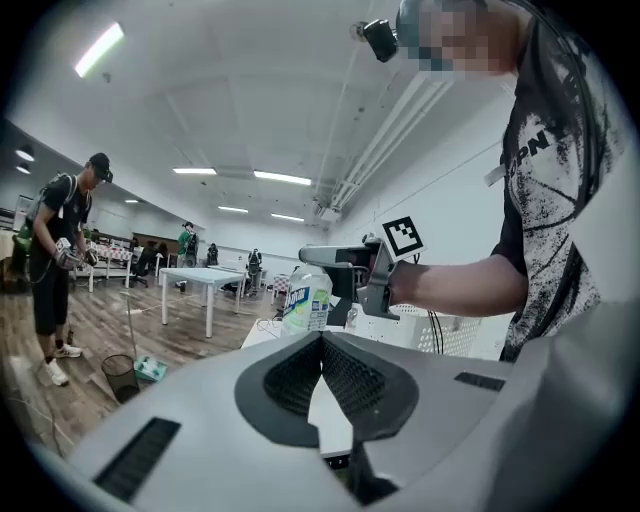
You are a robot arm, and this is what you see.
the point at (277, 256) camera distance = 5.95 metres
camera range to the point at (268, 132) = 2.53 metres
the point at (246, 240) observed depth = 5.86 metres
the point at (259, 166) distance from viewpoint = 3.67 metres
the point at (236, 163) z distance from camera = 3.51 metres
